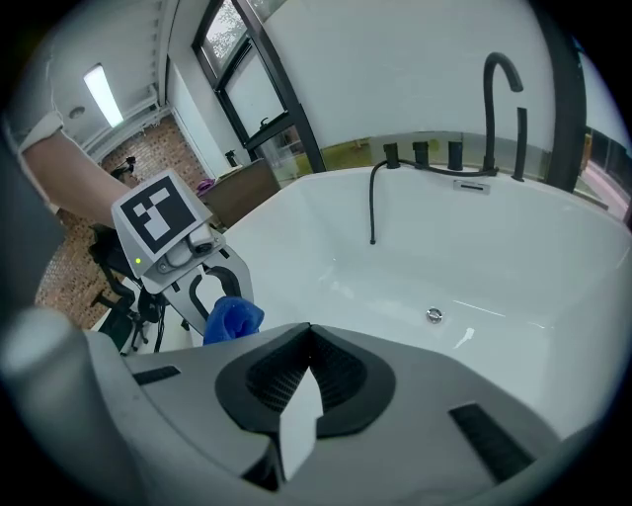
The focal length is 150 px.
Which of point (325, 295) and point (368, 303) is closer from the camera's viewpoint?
point (368, 303)

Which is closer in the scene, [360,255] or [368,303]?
[368,303]

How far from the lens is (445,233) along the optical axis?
39.6 cm

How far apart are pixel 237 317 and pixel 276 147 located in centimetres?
180.6

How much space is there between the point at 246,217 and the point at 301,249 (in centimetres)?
29.6

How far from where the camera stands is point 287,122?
992mm

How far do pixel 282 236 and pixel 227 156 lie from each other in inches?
38.09

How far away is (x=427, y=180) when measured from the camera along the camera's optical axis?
1.181ft

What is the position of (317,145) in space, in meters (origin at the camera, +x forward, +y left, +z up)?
(1.053, -0.031, 0.860)

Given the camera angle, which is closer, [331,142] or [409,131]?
[409,131]

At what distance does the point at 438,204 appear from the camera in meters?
0.370

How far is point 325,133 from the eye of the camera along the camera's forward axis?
94.8 cm

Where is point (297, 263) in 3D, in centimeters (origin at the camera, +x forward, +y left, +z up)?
(71.9, 7.8, -5.4)

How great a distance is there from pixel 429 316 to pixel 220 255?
686 mm

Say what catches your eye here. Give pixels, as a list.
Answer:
- ceiling light (100,93)

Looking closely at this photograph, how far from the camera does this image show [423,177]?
1.194 ft

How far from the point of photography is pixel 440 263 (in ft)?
1.498

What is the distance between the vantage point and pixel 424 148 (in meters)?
0.327
